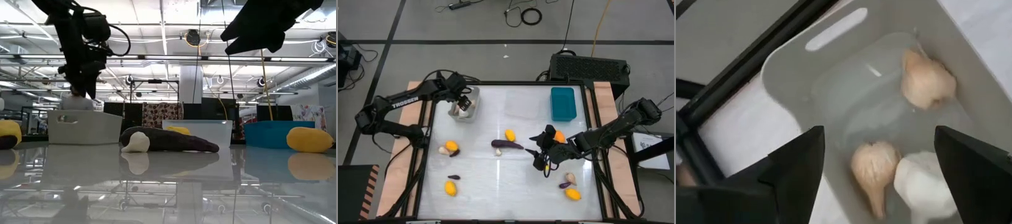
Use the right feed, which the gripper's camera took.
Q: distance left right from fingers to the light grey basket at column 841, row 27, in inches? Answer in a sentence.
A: The off-center distance of the light grey basket at column 841, row 27 from the gripper centerline is 1.0 in to the left.
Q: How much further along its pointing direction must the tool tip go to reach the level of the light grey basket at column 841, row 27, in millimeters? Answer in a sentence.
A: Moving straight along its axis, the tool tip reaches the level of the light grey basket at column 841, row 27 after 127 mm.
